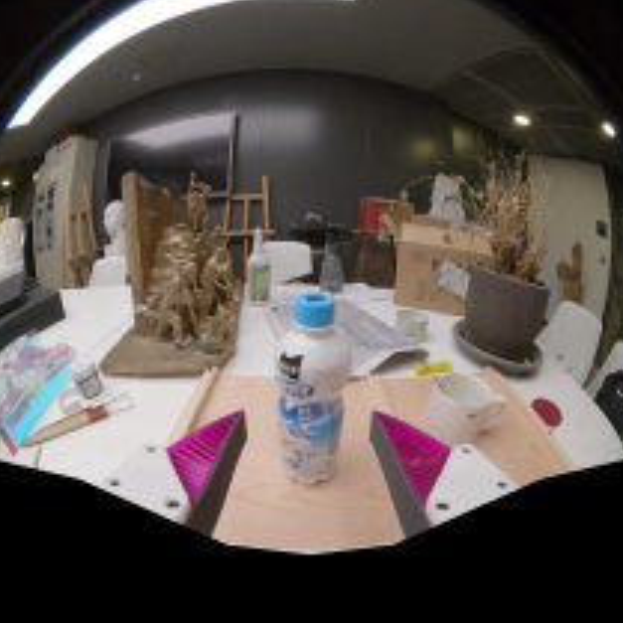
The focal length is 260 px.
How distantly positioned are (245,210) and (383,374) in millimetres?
2171

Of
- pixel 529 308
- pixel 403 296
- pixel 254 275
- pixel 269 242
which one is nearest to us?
pixel 529 308

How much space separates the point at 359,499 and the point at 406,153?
2.83 meters

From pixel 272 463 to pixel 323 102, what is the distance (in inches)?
110.19

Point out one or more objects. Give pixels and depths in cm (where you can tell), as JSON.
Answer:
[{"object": "counter", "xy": [177, 394], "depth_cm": 37.5}, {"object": "pot", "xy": [505, 311], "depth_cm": 42.1}, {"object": "white mug", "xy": [463, 403]}, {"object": "wooden model", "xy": [180, 293], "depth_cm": 43.9}, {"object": "bottle", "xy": [311, 391], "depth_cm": 19.4}]

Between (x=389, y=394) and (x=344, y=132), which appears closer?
(x=389, y=394)

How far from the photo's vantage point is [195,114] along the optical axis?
71.92 inches

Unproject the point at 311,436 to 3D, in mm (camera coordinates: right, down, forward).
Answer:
(0, 108, 208)

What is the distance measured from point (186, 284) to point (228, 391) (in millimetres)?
214

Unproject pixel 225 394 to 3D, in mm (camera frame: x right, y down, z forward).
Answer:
(-139, 133, 387)

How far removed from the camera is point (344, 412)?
22.6cm

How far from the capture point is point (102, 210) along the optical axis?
2023 mm

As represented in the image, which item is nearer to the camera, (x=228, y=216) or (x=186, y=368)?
(x=186, y=368)

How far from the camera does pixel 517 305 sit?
1.311 ft

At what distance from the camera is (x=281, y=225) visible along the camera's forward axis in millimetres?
2343

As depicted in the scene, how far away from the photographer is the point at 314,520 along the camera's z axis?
19.9 centimetres

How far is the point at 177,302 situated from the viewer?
17.58 inches

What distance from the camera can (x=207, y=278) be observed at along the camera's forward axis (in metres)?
0.57
